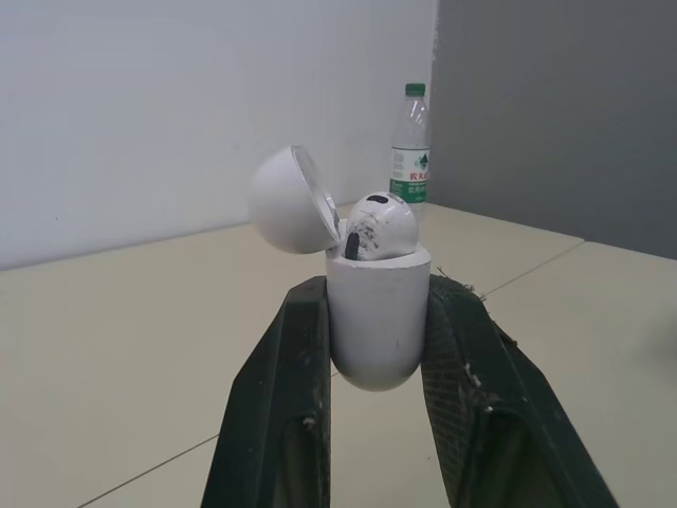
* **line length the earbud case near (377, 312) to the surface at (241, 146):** 67 centimetres.
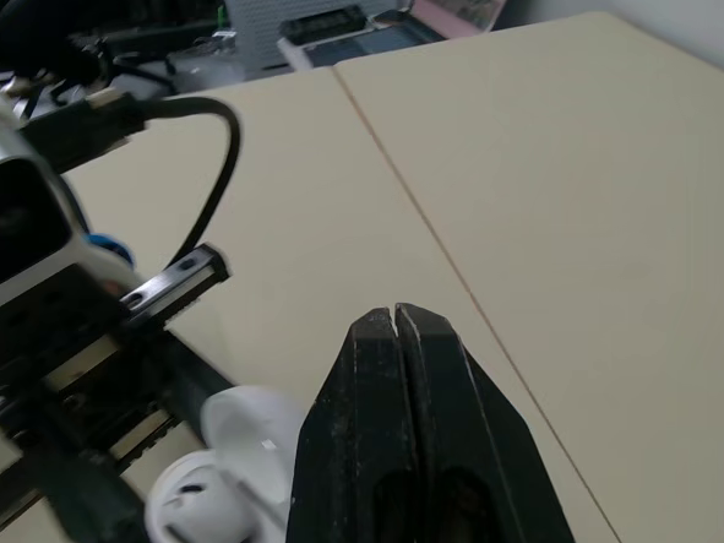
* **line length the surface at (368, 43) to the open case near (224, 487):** 102 centimetres.
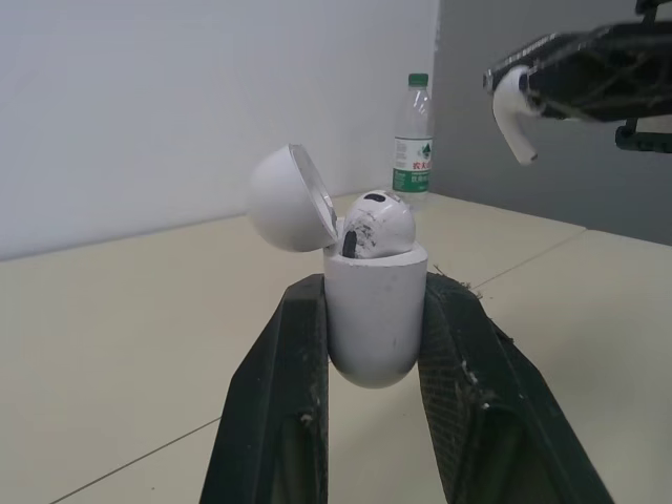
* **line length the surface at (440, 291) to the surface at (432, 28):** 99 centimetres.
